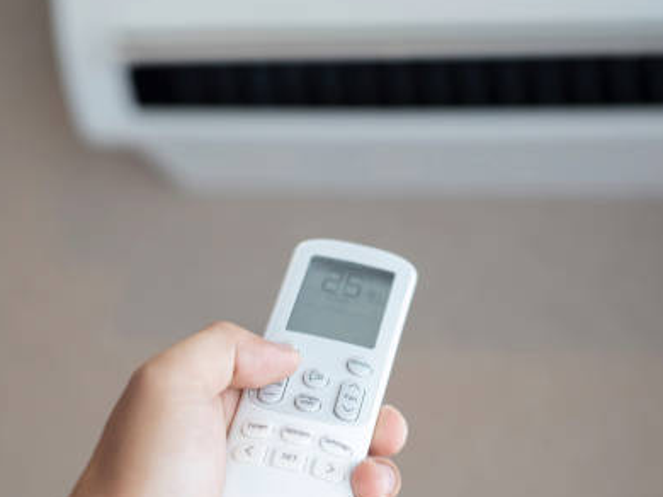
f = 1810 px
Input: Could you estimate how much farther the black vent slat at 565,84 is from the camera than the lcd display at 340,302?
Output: About 0.233 meters
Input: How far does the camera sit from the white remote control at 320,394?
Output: About 0.886 meters
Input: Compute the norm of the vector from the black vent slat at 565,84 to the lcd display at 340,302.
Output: About 0.293 meters
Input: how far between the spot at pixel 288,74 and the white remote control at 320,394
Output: About 0.346 meters
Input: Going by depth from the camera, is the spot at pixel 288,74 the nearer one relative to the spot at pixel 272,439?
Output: Nope
